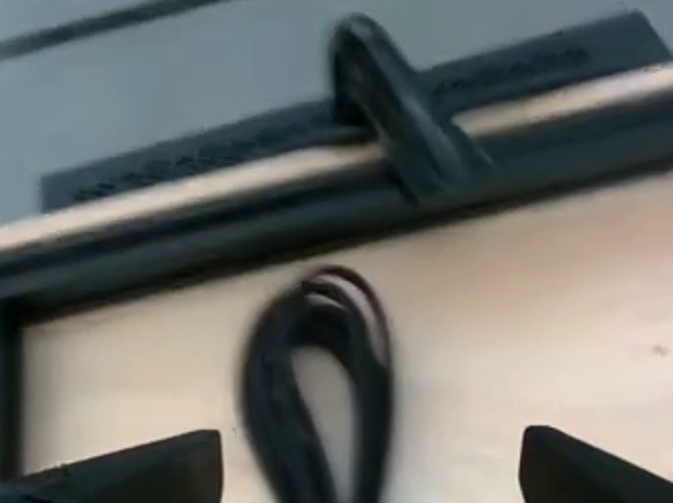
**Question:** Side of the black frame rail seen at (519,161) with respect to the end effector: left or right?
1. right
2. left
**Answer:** 1

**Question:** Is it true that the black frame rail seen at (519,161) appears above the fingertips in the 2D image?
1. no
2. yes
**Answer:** 2

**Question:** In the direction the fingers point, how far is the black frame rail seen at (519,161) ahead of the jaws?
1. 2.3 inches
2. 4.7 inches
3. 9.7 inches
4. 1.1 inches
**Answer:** 2

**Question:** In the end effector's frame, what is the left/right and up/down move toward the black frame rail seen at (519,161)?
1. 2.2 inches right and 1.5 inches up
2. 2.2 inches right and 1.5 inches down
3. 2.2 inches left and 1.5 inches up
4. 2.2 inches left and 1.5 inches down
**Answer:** 1

